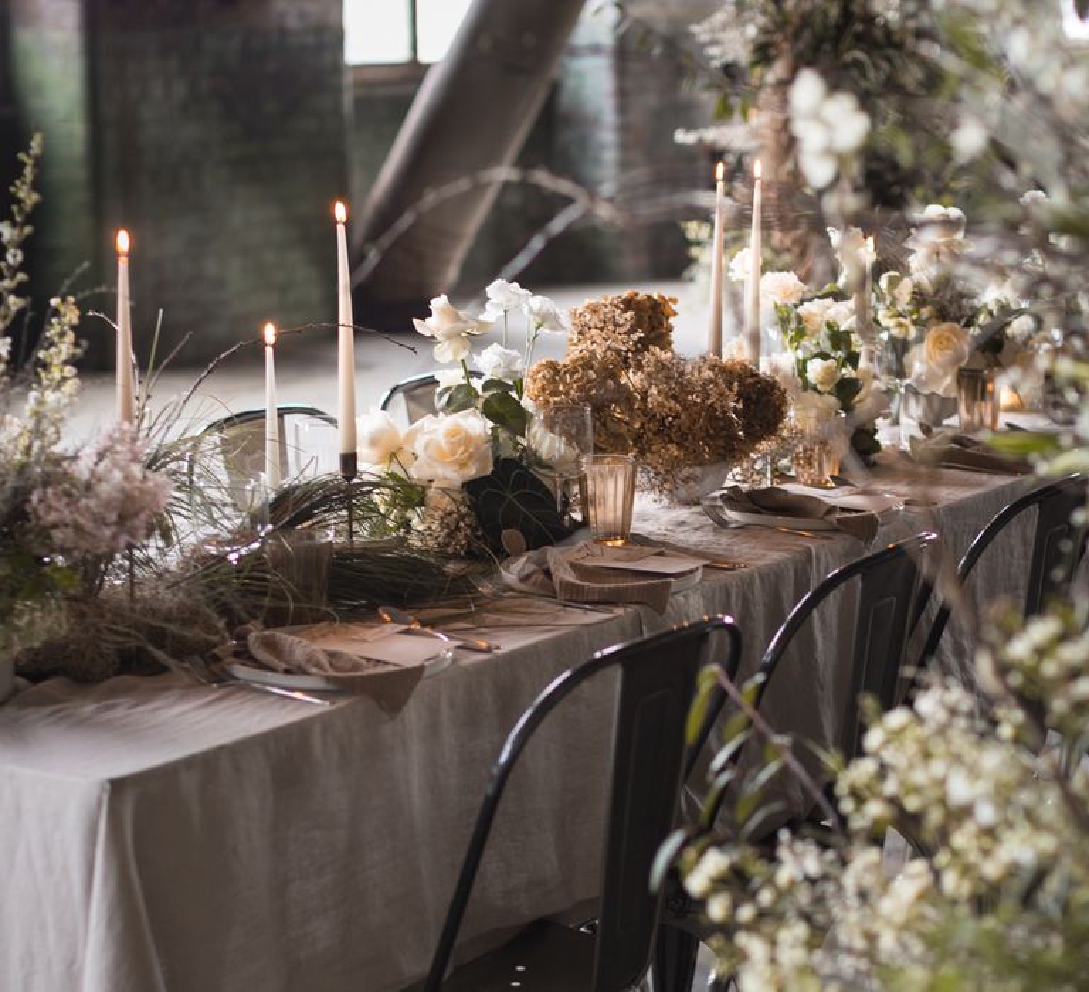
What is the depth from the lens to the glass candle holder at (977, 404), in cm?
376.0
